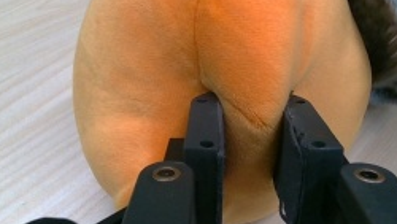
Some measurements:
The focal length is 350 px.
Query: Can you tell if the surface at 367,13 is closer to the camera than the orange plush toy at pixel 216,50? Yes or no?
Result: No
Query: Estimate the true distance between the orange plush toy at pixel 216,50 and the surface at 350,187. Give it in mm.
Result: ~47 millimeters
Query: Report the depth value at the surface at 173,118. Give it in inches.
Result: ~4.1 inches
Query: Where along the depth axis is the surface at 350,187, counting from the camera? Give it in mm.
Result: ~65 millimeters
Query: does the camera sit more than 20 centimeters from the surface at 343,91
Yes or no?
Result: No
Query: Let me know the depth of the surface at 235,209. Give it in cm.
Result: ~11.0 centimeters
